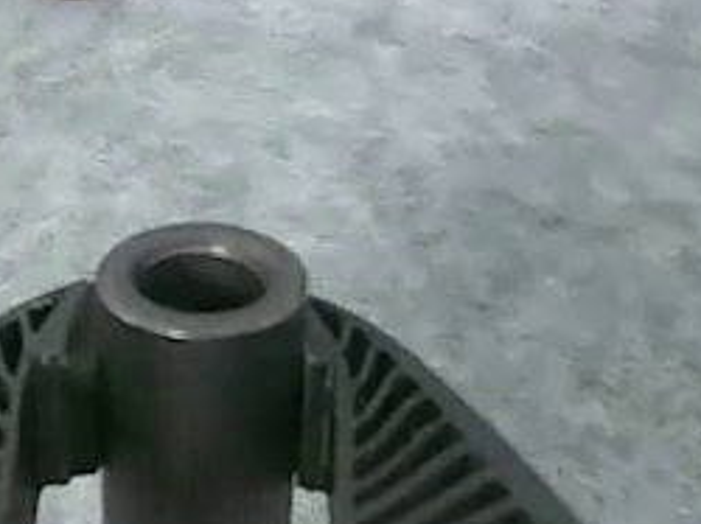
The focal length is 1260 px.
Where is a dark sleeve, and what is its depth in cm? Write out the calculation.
Position in the image: (194, 427)
Edge pixels: (107, 430), (301, 430)
Span in the image = 301 − 107 = 194 px
True span ≈ 1.9 cm
Depth = focal length × true span ÷ span in the image = 1260 × 1.9 ÷ 194 = 12.3 cm
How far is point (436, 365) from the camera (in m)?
0.237
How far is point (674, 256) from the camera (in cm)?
24.5
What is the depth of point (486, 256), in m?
0.245
